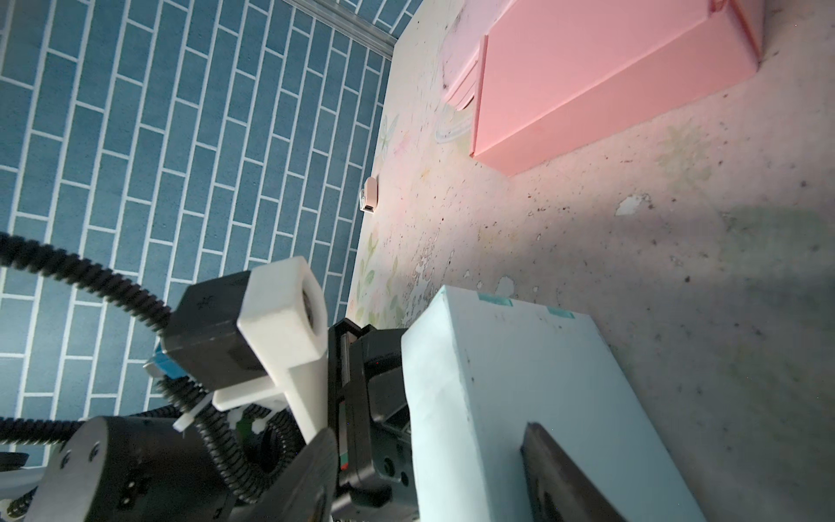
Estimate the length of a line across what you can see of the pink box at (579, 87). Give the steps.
Actual size ≈ 15.5 cm
Endpoints: (476, 87), (726, 87)
Size in pixels = 726 − 476 = 250 px
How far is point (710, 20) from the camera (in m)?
0.112
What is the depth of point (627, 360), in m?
0.154
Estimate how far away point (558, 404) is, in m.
0.111
